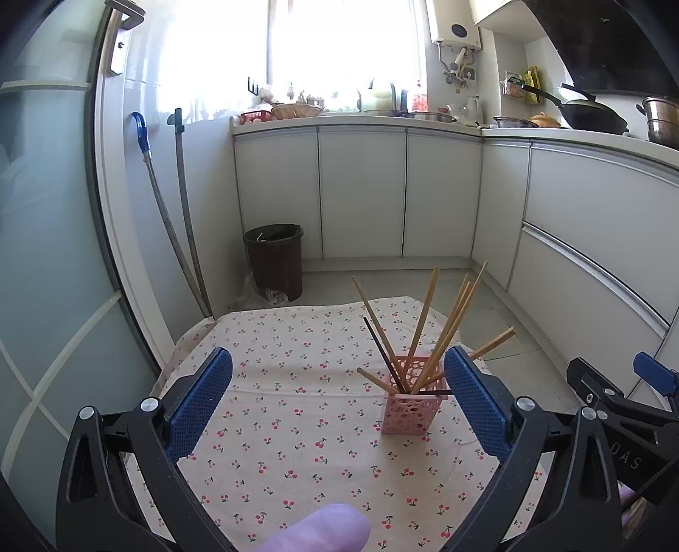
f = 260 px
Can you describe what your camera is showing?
I see a kitchen with white cabinets and a bright window, and in front of my gripper a pink holder full of chopsticks stands on a cloth printed with small red cherries.
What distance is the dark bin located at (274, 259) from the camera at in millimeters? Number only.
997
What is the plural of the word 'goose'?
Geese
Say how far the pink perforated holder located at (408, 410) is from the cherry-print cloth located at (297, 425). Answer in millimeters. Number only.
164
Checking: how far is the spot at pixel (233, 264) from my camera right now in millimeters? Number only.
1101
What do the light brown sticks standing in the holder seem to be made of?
They seem to be made of wood or bamboo.
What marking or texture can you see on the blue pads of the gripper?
The blue pads have a fine, grid-like texture.
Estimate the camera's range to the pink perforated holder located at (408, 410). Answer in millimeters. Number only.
287
